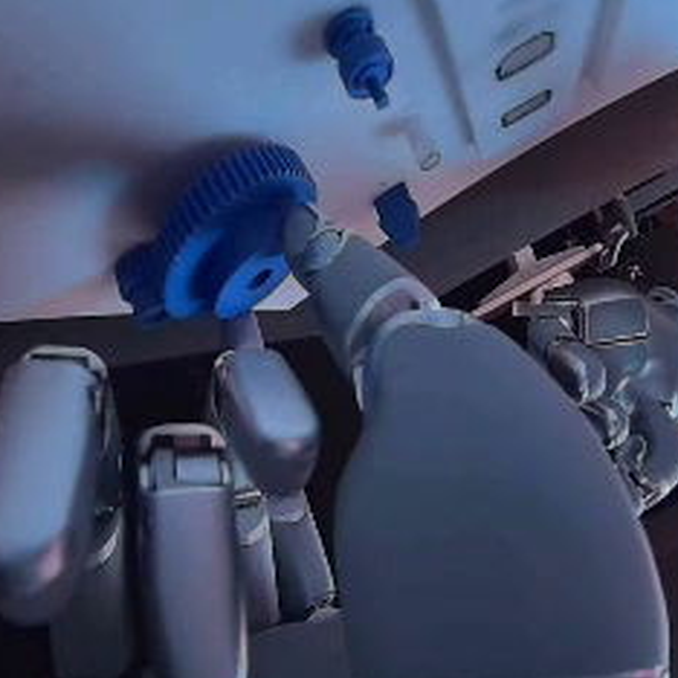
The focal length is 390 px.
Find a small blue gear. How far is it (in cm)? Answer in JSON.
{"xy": [218, 247], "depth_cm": 11.1}
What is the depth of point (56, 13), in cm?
4.5
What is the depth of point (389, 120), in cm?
12.8
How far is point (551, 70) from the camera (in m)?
0.117
